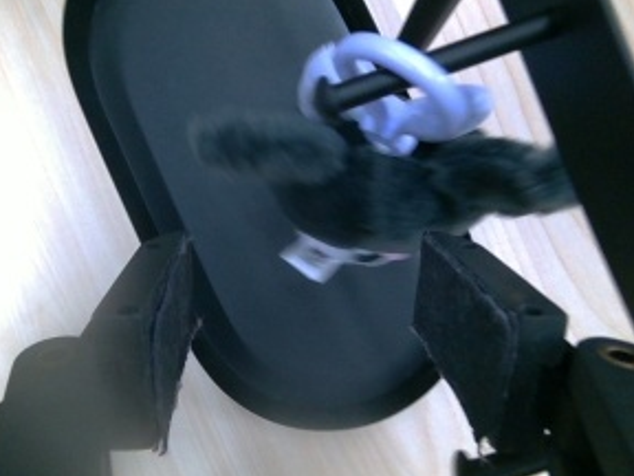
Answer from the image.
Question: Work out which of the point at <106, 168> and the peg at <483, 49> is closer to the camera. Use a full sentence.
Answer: Comparing how far the point at <106, 168> and the peg at <483, 49> are from the camera, the nearer is the peg at <483, 49>.

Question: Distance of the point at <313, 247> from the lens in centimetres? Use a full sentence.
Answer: The point at <313, 247> lies at roughly 26.9 cm from the camera.

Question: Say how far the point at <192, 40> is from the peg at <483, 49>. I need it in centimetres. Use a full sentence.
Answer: The straight-line distance between the point at <192, 40> and the peg at <483, 49> is 22.2 cm.

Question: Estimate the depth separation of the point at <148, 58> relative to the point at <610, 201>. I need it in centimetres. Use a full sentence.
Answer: How much farther the point at <148, 58> is than the point at <610, 201> from the camera: 17.7 cm.

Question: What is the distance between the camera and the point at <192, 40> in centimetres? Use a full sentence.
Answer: Seen from the camera, the point at <192, 40> lies at a depth of 26.6 cm.

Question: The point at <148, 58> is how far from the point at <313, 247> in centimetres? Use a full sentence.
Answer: distance from the point at <313, 247> to the point at <148, 58> is roughly 14.4 cm

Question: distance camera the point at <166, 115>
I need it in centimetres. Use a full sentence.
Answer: The point at <166, 115> lies at roughly 26.7 cm from the camera.

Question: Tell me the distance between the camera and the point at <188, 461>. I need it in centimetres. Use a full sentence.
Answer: The point at <188, 461> has a depth from the camera of 27.5 cm.

